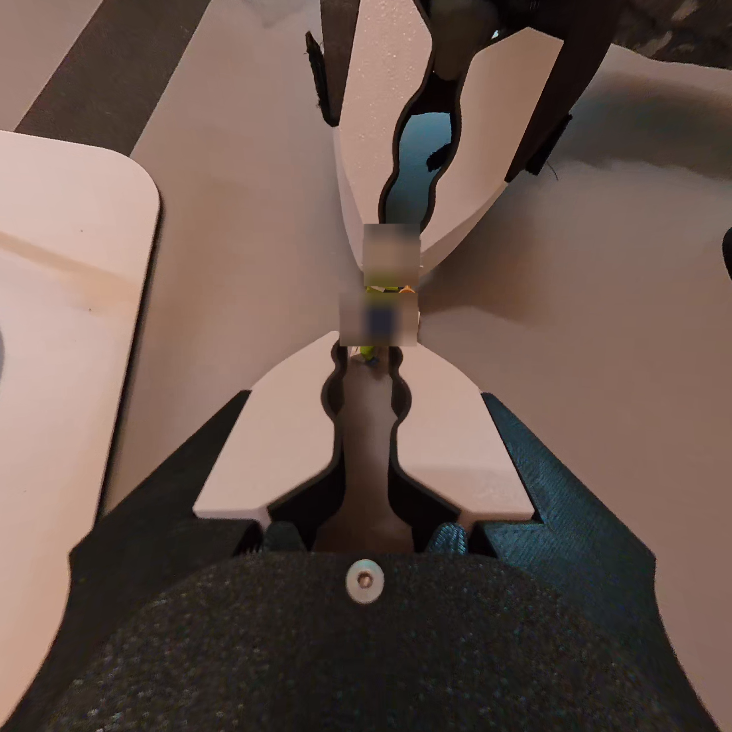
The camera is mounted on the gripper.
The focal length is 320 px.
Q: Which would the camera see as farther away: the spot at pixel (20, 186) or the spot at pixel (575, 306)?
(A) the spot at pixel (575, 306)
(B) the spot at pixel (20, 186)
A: (A)
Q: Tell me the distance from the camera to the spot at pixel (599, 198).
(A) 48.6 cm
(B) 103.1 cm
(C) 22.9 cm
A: (C)
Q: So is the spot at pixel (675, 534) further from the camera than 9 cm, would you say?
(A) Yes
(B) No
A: (A)
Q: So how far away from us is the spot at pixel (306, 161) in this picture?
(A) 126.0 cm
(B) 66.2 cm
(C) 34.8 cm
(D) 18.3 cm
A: (D)
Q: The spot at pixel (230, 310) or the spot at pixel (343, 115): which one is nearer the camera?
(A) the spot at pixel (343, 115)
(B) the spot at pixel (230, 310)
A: (A)
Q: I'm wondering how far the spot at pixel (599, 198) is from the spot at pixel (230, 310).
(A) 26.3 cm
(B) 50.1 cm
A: (A)
